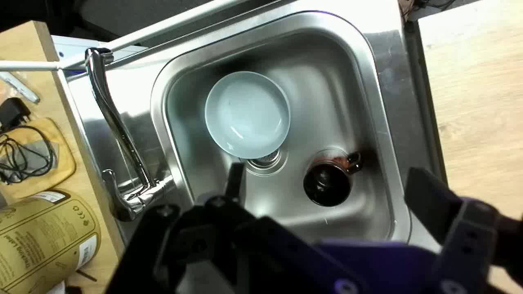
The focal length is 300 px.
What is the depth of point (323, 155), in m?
0.638
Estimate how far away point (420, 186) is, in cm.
14.6
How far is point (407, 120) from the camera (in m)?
0.467
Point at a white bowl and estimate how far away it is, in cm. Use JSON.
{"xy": [247, 114], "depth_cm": 65.8}
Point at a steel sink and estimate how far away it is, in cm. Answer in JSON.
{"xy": [322, 77], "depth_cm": 60.7}
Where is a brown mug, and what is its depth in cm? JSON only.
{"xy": [326, 186], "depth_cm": 57.6}
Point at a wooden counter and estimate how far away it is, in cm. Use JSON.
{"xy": [473, 106], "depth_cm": 45.3}
